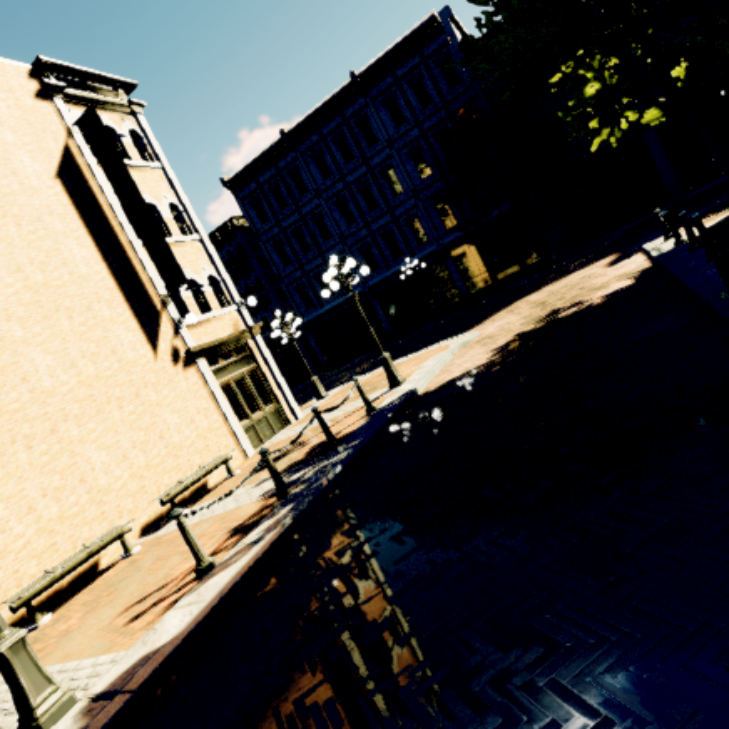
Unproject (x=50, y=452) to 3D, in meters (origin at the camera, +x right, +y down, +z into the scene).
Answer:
(-6.19, 1.73, 10.14)

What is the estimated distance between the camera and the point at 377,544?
529cm

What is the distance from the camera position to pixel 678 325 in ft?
24.7

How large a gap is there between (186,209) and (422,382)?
9785 millimetres

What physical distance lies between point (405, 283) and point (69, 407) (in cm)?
2411

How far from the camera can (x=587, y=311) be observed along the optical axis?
11623mm

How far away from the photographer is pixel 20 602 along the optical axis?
8054mm

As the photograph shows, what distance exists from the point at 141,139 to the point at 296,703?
684 inches

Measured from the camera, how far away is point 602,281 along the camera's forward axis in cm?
1464

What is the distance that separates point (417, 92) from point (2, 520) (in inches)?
1074

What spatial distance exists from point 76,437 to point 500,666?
10.3 metres

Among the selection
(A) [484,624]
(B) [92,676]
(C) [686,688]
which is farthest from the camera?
(B) [92,676]

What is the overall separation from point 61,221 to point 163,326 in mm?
3420

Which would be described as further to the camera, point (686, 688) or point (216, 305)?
point (216, 305)

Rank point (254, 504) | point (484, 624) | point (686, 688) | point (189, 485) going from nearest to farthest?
point (686, 688) → point (484, 624) → point (254, 504) → point (189, 485)

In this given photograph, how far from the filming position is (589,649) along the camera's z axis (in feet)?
9.12

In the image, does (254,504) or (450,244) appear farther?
(450,244)

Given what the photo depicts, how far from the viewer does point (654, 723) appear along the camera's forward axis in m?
2.25

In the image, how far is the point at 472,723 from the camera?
8.72 ft

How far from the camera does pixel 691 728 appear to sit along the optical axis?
2160 millimetres

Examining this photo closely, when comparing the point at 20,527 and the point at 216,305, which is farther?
the point at 216,305

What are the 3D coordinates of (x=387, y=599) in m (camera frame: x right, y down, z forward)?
(0.17, 1.86, 4.18)

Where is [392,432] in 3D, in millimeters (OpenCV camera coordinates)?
(470, 1236, 9716)
